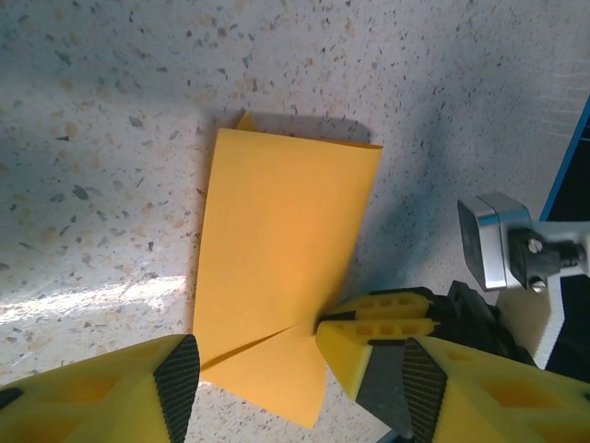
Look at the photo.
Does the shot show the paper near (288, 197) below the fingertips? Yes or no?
No.

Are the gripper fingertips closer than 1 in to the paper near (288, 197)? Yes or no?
No.

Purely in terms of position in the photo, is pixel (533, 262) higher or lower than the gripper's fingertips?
Higher.

